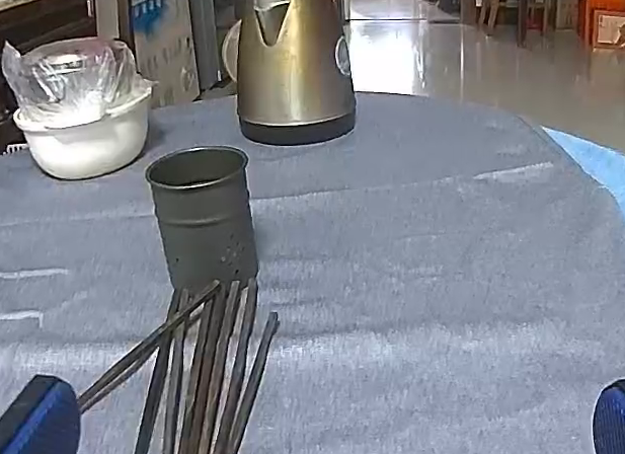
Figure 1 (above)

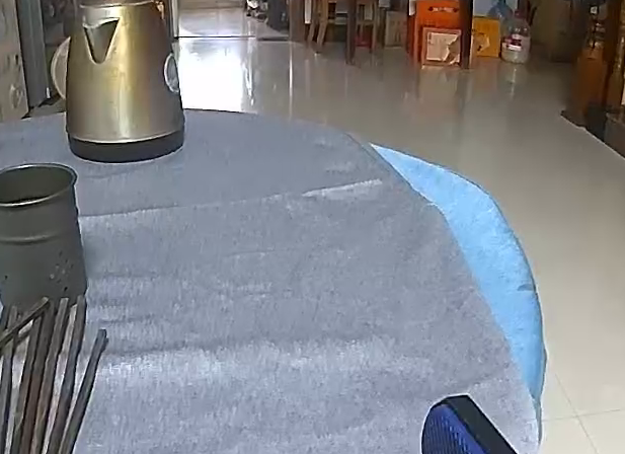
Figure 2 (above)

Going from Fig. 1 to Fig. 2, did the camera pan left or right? right
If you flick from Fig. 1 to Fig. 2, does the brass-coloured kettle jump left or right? left
